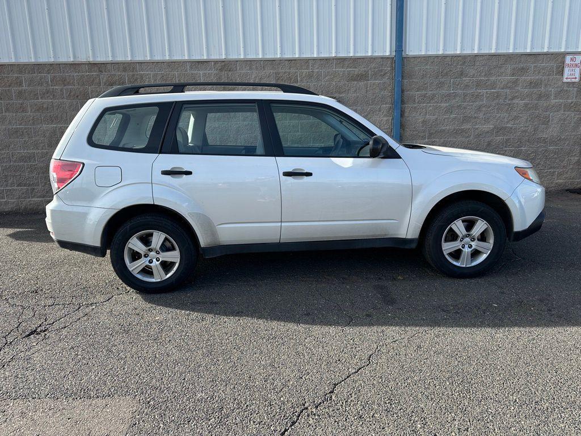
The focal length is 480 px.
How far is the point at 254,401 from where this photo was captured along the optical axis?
9.35 ft

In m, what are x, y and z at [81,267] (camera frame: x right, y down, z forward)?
(-2.30, 0.55, 5.29)

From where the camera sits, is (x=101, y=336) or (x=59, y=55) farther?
(x=59, y=55)

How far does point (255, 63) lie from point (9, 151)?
14.2ft

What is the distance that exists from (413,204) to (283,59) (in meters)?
4.51

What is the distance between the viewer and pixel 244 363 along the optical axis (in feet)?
10.8

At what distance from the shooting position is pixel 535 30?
8359mm

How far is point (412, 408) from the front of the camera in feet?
9.03

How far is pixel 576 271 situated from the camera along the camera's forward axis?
16.1ft

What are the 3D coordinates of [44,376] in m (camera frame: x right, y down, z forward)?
(-1.62, 1.04, 3.16)

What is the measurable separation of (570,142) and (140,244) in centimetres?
795

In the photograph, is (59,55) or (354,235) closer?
(354,235)

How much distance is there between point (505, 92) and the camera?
848 centimetres

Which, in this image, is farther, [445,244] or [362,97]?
[362,97]

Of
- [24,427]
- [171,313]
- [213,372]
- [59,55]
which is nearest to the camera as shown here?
[24,427]

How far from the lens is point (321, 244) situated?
4641 millimetres

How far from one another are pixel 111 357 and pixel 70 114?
5.83 metres

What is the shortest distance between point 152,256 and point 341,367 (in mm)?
2126

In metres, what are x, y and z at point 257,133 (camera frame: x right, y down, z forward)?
(-0.31, -0.79, 4.53)

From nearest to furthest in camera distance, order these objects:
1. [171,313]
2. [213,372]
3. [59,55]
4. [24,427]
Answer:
[24,427] → [213,372] → [171,313] → [59,55]

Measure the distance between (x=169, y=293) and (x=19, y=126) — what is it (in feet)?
17.2

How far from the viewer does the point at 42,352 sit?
11.4 feet

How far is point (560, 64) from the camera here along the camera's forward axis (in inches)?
334
